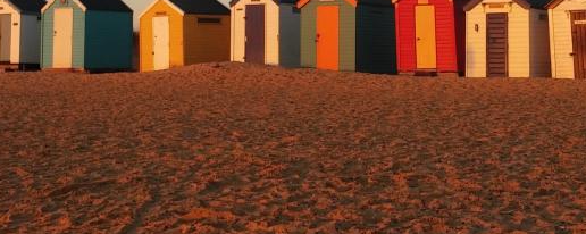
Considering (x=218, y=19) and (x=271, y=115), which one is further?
(x=218, y=19)

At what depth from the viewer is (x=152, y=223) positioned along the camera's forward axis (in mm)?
8565

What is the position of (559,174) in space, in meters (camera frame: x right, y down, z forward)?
(2.79, 0.60, 10.41)

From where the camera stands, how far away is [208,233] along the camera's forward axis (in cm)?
812

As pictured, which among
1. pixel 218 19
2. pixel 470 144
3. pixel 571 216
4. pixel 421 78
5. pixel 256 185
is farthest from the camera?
pixel 218 19

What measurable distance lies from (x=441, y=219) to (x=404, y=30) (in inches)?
799

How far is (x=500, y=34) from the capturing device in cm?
2672

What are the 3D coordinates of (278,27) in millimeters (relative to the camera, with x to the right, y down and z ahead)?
(-417, -2645, 30003)

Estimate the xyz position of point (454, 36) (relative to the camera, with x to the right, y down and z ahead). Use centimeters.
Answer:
(445, -221, 2756)

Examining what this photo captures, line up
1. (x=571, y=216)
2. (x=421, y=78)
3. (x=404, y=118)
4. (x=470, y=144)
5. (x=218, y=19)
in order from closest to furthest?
(x=571, y=216)
(x=470, y=144)
(x=404, y=118)
(x=421, y=78)
(x=218, y=19)

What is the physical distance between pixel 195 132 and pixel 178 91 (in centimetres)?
796

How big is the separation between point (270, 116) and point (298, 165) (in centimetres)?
538

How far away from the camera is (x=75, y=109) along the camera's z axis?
1832cm

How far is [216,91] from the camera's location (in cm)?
2218

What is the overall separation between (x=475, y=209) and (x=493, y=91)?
1320 centimetres

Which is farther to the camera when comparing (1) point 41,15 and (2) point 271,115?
(1) point 41,15

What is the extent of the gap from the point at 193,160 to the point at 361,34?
58.3 feet

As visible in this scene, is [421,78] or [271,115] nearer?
[271,115]

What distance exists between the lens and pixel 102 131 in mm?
14783

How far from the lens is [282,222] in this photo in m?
8.41

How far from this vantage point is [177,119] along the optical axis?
16217mm

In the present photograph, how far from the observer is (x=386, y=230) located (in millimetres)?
8055

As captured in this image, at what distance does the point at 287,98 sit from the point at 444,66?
888cm
